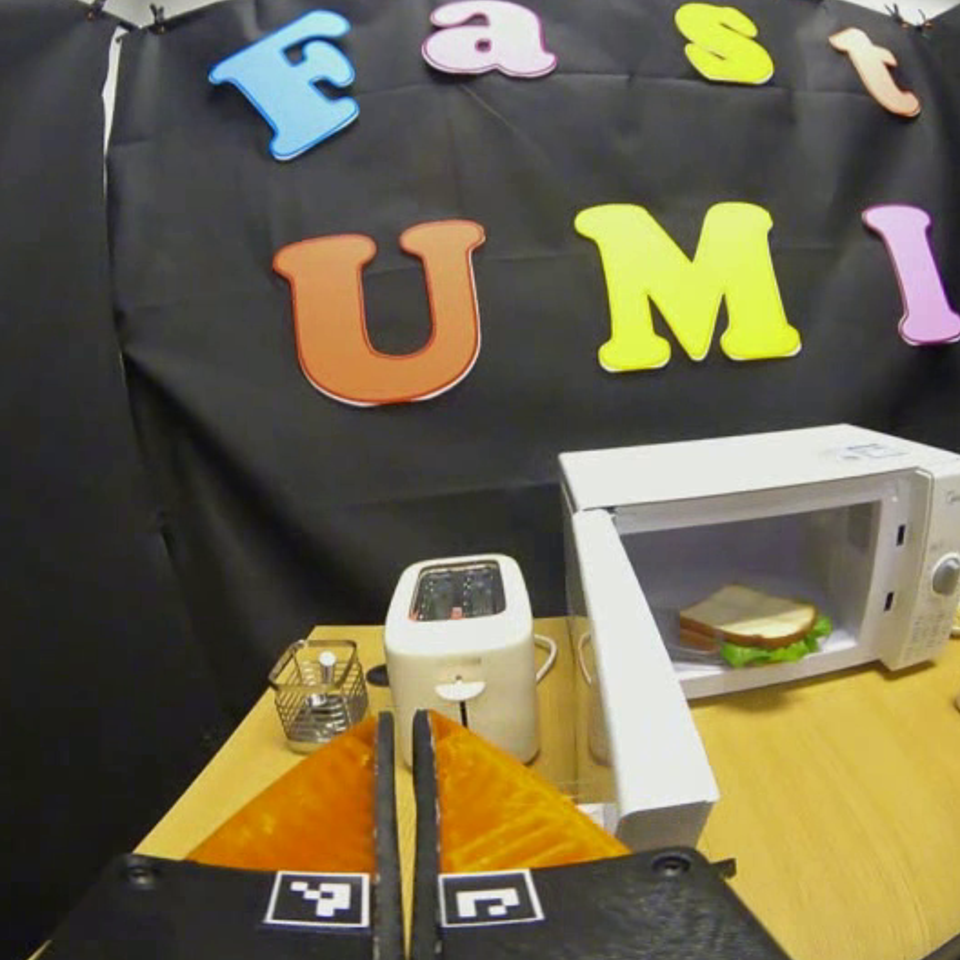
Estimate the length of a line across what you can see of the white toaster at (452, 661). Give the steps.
Physical size ~ 11.6 cm
Opposite edges: (385, 666), (536, 656)
Size in pixels = sqrt((536 - 385)**2 + (666 - 656)**2) = 151 px
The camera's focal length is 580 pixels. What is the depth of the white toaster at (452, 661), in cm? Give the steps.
Depth = focal length * physical size / size in pixels = 580 * 11.6 / 151 = 44.6 cm
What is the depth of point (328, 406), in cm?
81.7
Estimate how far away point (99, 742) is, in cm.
66.7
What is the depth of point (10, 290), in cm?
60.2
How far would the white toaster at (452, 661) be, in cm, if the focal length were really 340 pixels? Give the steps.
Depth = focal length * physical size / size in pixels = 340 * 11.6 / 151 = 26.1 cm
